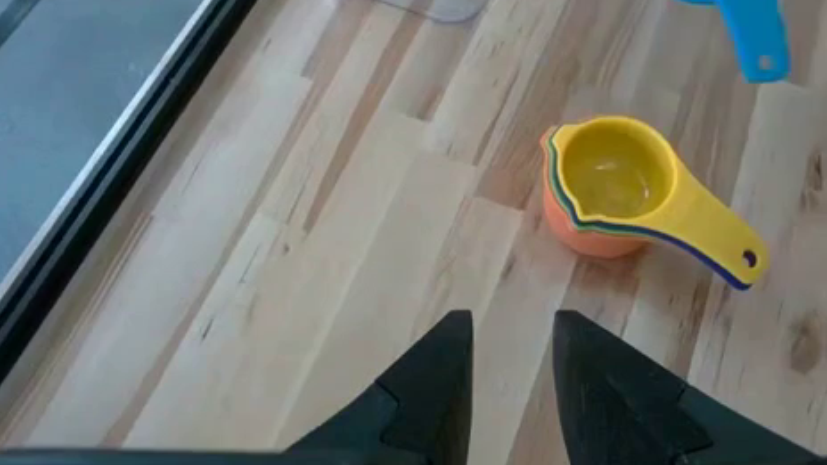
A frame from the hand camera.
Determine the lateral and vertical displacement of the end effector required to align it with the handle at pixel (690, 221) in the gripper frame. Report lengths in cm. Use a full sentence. To center the handle at pixel (690, 221) on the tool axis, the gripper moves 11.8 cm right and 4.9 cm down.
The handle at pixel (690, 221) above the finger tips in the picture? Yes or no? Yes.
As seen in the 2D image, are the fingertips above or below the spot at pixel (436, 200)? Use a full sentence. The fingertips appear below the spot at pixel (436, 200) in the 2D image.
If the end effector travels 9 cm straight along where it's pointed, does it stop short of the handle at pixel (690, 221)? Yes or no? yes
